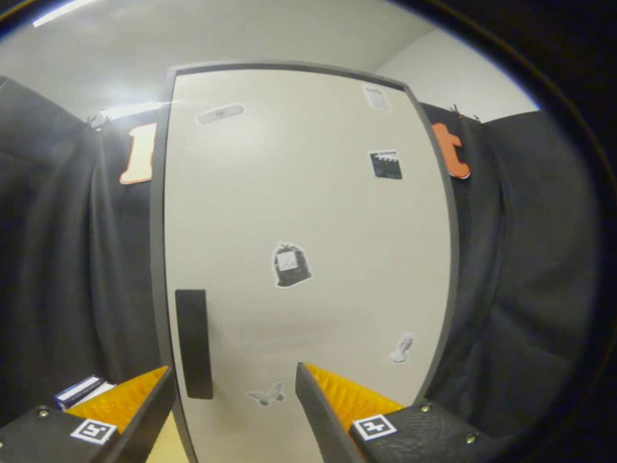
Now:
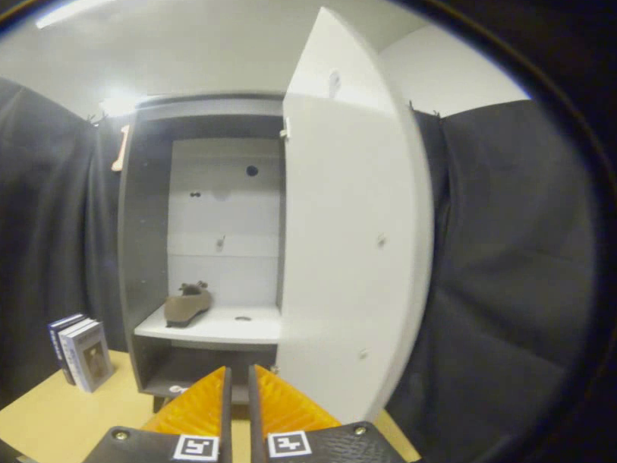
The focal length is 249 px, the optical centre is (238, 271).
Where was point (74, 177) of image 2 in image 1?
[74, 189]
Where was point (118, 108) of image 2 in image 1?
[121, 109]
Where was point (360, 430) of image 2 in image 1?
on the gripper
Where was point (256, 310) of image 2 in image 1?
hidden
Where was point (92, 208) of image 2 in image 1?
[97, 226]
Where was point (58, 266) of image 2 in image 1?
[61, 297]
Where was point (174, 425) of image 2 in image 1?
on the gripper
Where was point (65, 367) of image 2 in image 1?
hidden
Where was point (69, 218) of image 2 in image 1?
[70, 239]
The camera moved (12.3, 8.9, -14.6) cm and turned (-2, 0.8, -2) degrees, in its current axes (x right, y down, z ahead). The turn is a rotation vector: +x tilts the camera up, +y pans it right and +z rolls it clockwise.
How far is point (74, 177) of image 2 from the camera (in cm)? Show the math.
In image 1: (74, 189)
Lens distortion: too large to triangulate
Depth by eye: about 88.6 cm
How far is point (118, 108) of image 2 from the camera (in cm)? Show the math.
In image 1: (121, 109)
Lens distortion: too large to triangulate
Depth by eye: about 91.1 cm
